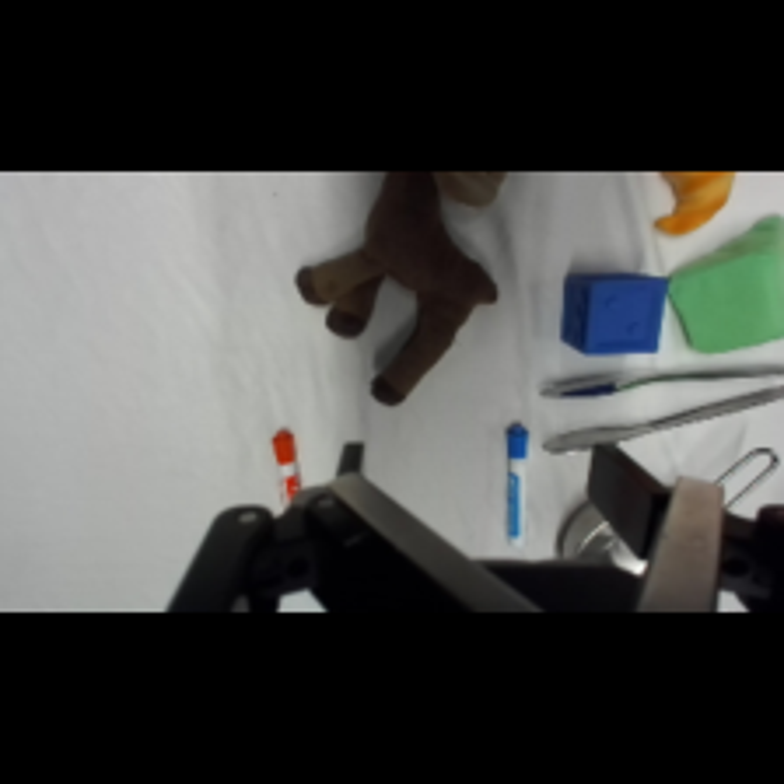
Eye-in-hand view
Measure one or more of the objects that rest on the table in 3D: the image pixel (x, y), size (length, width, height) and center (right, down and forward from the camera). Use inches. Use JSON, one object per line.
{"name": "blue cube", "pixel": [617, 313], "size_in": [2.5, 2.5, 1.7], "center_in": [6.9, -2.5, 13.6]}
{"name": "brown stuffed animal", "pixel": [407, 239], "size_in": [5.6, 4.9, 2.1], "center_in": [0.3, -3.3, 13.1]}
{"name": "blue marker", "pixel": [516, 439], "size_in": [4.9, 0.9, 0.6], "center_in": [4.8, 3.6, 15.9]}

